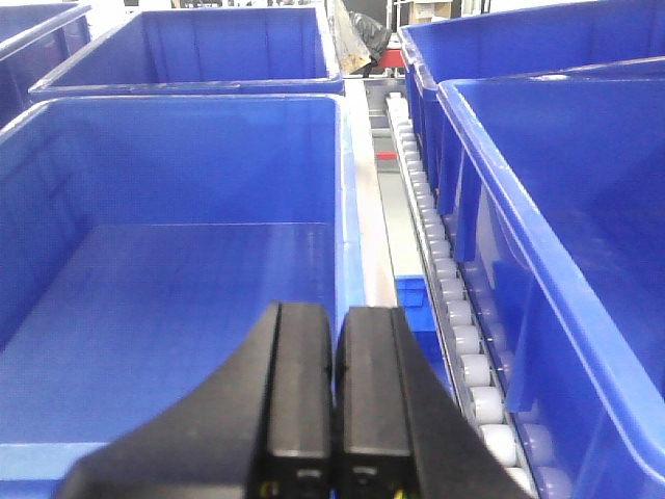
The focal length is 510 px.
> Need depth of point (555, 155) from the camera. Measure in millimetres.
Roughly 610 mm.
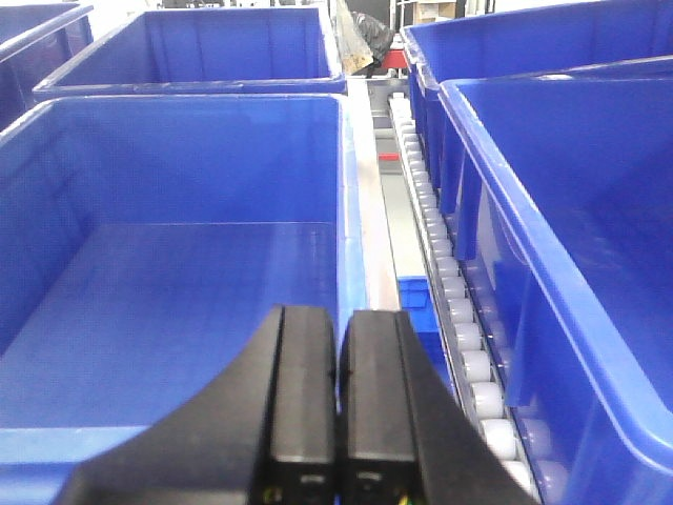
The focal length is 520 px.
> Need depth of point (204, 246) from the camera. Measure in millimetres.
Roughly 602 mm.
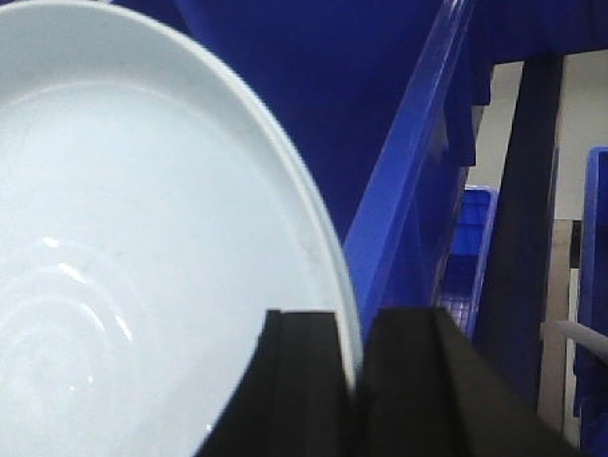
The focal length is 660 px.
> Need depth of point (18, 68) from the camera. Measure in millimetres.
Roughly 164 mm.
